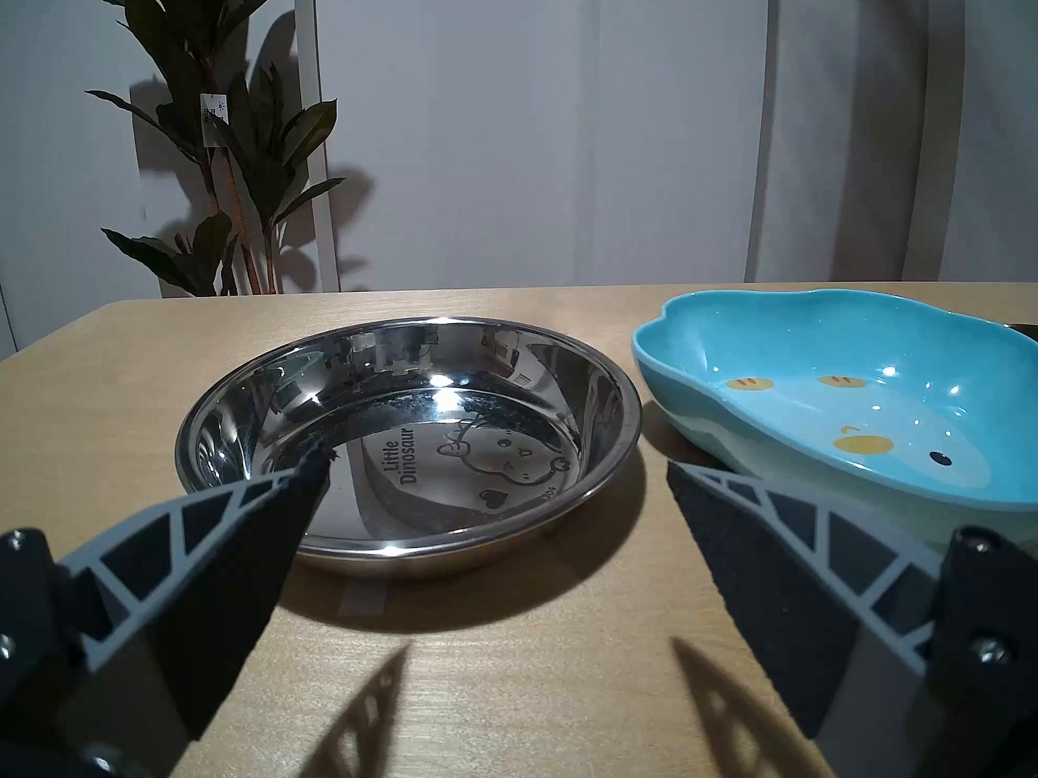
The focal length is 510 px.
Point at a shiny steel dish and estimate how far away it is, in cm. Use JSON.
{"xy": [471, 432], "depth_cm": 26.4}
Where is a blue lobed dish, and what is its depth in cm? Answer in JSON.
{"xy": [915, 410], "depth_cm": 26.8}
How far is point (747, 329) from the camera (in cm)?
32.4
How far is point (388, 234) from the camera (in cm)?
162.3
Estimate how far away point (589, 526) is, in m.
0.199
